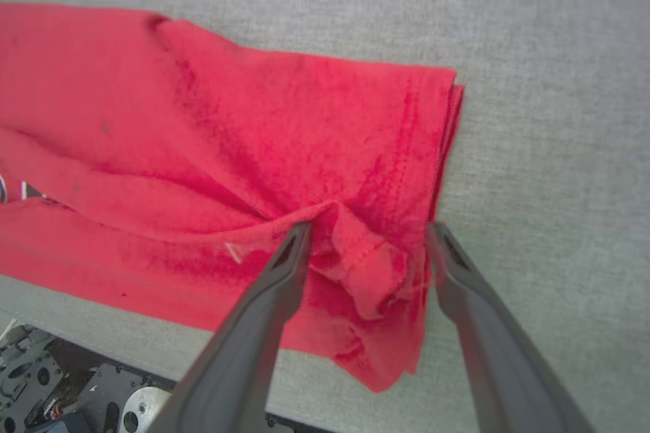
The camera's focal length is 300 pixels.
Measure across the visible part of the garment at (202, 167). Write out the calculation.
True span ≈ 13.3 cm
Endpoints: (174, 321), (227, 41)
Span in pixels = √((227 - 174)² + (321 - 41)²) = 285 px
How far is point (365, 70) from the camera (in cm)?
11.7
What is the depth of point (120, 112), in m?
0.136
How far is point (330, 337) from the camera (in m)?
0.122
